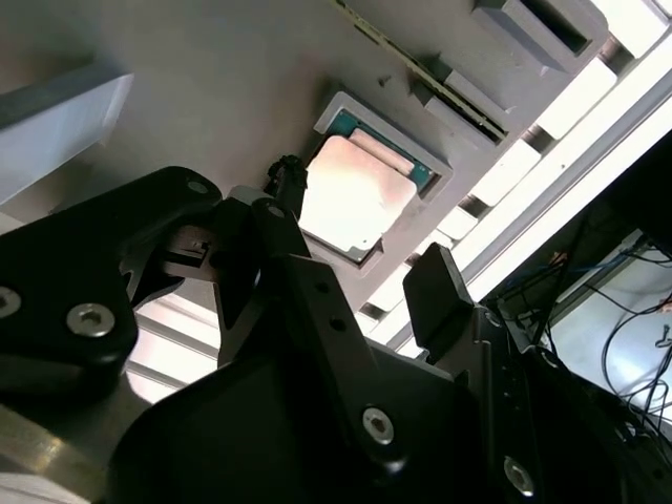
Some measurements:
distance camera to pixel (40, 156) (centimeters) ... 12.6
distance camera to pixel (634, 375) (centimeters) ... 133.5
distance camera to pixel (233, 71) (centimeters) ... 15.8
distance camera to pixel (594, 139) (centimeters) ... 18.0
distance camera to pixel (445, 17) (centimeters) ... 14.8
distance camera to pixel (194, 125) (centimeters) ... 16.9
pixel (265, 377) depth (centimeters) ... 7.3
